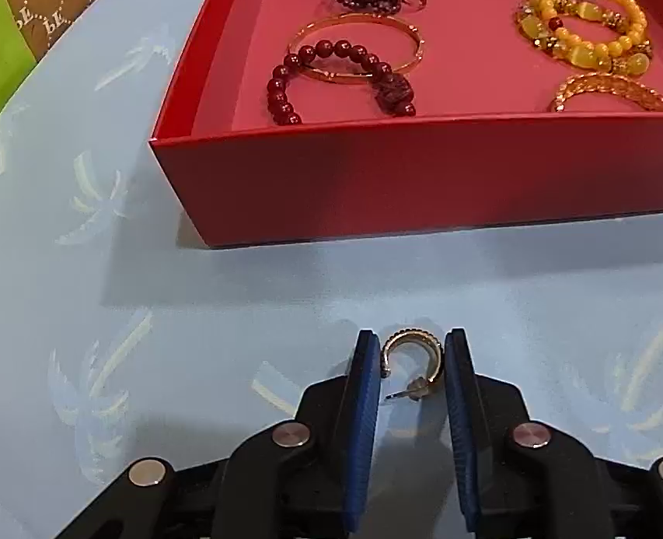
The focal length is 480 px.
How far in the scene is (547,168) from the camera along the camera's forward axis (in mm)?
120

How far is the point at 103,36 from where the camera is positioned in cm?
23.3

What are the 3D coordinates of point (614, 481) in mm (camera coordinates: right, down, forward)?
(47, 38, 67)

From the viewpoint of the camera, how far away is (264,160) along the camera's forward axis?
0.117m

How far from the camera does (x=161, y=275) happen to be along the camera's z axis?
0.497 ft

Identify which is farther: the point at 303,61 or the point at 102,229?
the point at 303,61

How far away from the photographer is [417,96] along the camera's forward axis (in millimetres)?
181

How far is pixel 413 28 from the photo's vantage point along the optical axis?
201mm

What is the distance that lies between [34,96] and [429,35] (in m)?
0.211

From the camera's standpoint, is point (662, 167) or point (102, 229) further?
point (102, 229)

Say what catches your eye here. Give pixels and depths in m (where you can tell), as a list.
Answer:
- light blue round table (22, 337): 0.144 m
- red box (488, 181): 0.125 m
- gold hoop earring (414, 365)

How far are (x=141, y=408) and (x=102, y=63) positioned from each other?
0.603ft

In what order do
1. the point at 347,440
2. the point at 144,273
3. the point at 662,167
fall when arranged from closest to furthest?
the point at 347,440 < the point at 662,167 < the point at 144,273

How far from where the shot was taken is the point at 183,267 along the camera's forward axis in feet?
0.500

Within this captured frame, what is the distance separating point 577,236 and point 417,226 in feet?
0.178

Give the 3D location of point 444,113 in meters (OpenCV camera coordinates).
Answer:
(0.043, -0.061, 0.176)

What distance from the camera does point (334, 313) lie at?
0.459 feet

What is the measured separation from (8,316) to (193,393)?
3.30 inches
